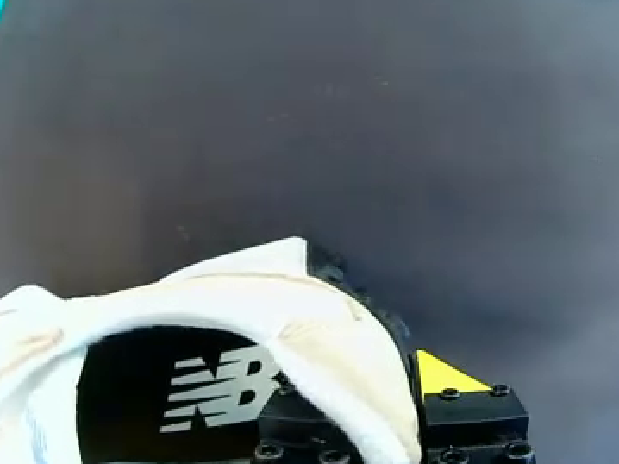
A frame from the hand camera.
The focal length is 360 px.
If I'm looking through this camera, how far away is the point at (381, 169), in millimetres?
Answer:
192 millimetres
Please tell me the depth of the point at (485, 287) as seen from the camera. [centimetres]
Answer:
19.2 centimetres
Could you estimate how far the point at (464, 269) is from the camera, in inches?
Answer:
7.5 inches
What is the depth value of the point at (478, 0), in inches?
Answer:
7.7 inches
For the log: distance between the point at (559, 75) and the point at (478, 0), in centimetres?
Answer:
8.0 centimetres
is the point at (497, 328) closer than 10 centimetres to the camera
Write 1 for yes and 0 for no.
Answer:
0
